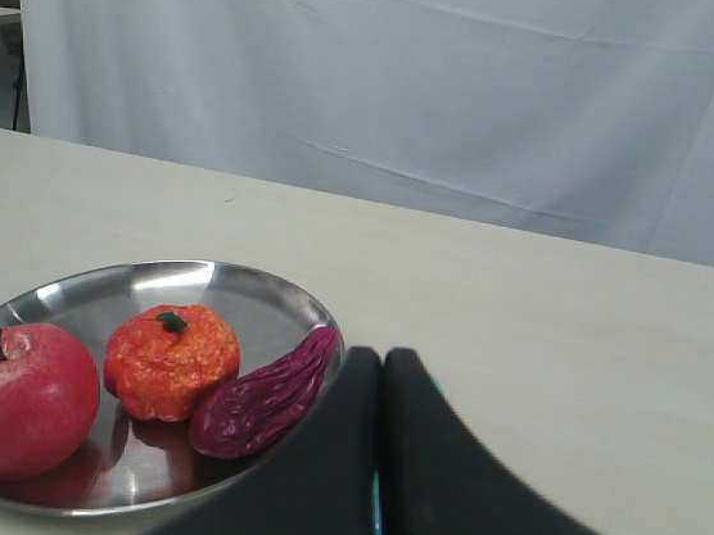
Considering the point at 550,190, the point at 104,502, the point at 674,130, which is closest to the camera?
the point at 104,502

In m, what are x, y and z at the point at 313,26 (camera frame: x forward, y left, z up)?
(1.058, 0.073, 0.409)

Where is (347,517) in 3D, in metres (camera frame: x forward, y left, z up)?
(0.063, 0.001, -0.024)

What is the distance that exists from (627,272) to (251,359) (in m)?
0.38

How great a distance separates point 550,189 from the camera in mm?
1064

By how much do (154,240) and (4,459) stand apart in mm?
323

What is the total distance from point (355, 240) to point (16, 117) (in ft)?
7.82

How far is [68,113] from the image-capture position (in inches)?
45.81

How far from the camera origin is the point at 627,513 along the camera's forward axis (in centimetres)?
36.5

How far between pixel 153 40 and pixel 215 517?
3.869 ft

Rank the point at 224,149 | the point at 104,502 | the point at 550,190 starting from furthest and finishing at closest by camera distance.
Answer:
1. the point at 224,149
2. the point at 550,190
3. the point at 104,502

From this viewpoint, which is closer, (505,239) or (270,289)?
(270,289)

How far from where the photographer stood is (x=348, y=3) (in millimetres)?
1029

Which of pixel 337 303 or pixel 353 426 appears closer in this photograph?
pixel 353 426

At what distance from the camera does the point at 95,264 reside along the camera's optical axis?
0.58 metres

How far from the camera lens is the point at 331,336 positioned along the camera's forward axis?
0.43 meters

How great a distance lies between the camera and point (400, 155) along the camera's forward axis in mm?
1125

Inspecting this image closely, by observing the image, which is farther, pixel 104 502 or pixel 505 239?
pixel 505 239

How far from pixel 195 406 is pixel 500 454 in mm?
189

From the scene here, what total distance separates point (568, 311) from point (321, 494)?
0.52 meters

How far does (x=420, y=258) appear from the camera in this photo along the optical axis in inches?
24.44

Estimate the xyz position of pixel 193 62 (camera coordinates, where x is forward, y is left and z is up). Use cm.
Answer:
(112.4, 29.2, 36.7)

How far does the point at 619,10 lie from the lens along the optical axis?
0.91 meters
